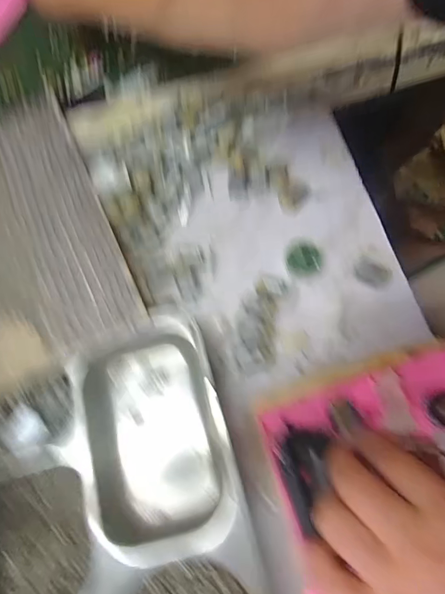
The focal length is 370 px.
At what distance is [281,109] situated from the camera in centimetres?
40.7

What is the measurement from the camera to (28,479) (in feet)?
0.923

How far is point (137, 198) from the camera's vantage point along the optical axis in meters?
0.362

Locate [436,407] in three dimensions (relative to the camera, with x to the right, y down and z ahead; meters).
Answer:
(0.158, 0.081, 0.269)

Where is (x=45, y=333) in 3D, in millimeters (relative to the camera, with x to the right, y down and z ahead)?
(-143, 29, 296)

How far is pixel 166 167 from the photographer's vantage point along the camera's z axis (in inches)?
14.71

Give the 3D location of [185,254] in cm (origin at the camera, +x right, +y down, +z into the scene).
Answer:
(-3.6, -3.9, 35.3)

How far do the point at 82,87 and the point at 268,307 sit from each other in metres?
0.357

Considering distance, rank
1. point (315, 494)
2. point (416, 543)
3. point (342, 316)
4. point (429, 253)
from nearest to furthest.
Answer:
point (416, 543)
point (315, 494)
point (342, 316)
point (429, 253)

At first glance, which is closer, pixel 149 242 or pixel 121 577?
pixel 121 577

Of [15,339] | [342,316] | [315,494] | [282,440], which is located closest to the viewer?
[315,494]

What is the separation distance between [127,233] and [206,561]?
0.279m

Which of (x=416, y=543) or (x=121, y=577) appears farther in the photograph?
(x=121, y=577)

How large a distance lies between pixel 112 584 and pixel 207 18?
1.334ft

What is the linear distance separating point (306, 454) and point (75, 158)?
1.113 feet

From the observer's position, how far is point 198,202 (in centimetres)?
37.9

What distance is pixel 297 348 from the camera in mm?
322

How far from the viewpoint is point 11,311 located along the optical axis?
1.011ft

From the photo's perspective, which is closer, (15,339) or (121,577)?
(121,577)

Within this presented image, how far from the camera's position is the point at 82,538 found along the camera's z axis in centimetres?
26.0

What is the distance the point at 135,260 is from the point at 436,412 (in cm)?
28.1

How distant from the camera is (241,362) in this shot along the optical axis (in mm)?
316

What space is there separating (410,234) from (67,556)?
95.1cm
